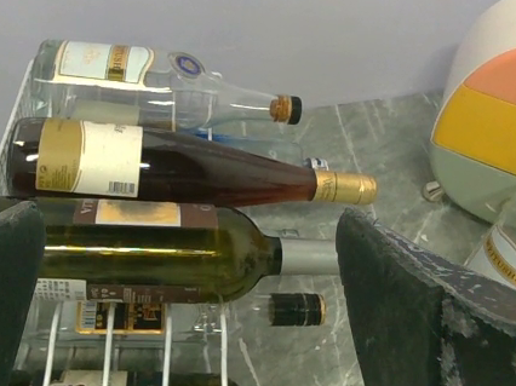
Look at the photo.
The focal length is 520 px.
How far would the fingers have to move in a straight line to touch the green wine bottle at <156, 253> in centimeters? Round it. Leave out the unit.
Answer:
22
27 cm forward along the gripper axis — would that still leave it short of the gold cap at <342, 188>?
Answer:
No
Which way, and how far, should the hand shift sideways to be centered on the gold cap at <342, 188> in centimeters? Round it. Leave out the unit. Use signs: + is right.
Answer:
+12
